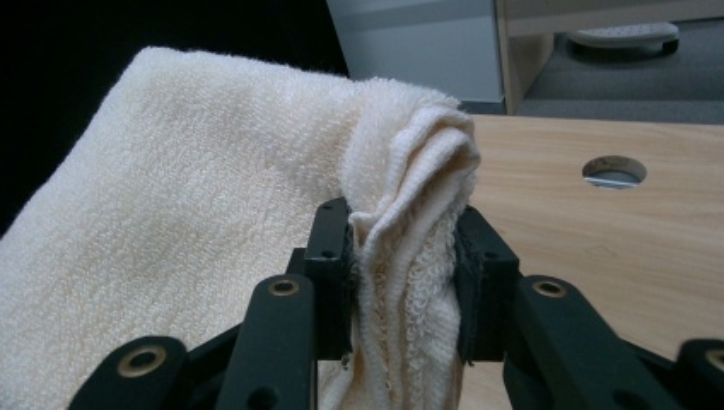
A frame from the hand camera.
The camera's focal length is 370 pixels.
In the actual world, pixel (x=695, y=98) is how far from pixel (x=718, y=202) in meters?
Roughly 1.31 m in a straight line.
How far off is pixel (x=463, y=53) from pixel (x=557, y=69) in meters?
0.53 m
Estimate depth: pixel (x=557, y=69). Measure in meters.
It's about 1.65 m away.
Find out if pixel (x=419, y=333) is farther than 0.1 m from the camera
no
